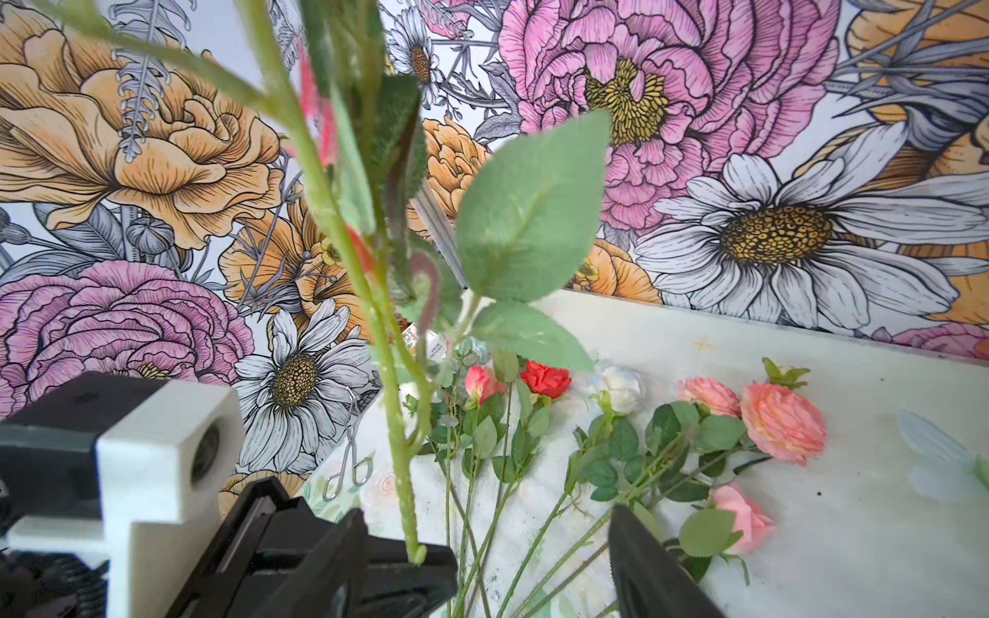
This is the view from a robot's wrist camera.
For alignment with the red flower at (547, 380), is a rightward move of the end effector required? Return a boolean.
true
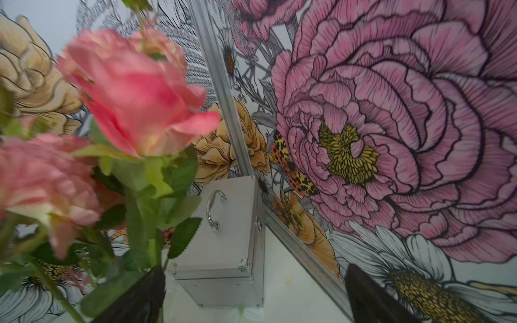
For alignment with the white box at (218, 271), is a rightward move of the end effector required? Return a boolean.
false
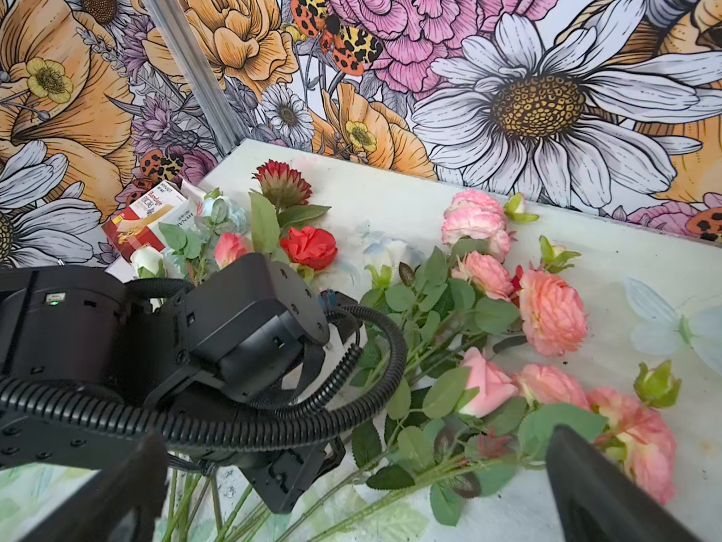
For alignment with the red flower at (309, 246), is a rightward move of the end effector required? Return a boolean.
false
